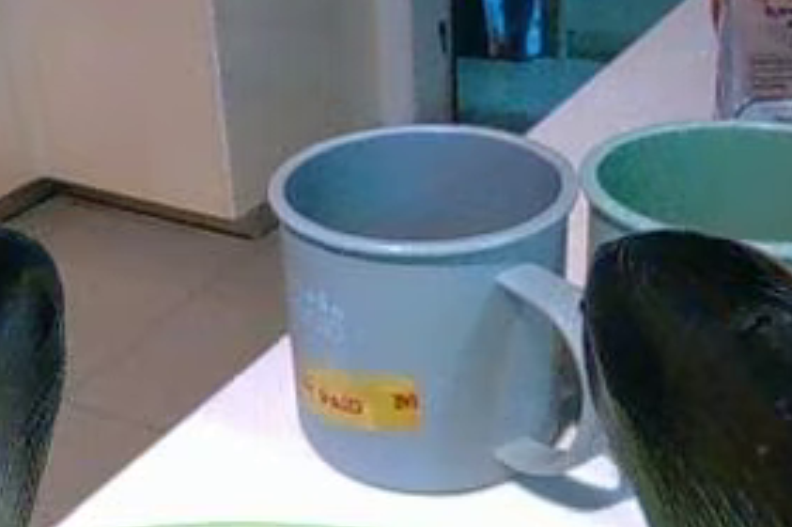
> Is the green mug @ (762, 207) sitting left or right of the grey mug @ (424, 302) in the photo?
right
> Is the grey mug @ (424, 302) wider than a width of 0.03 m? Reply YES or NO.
YES
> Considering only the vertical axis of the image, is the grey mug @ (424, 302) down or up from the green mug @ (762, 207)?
down
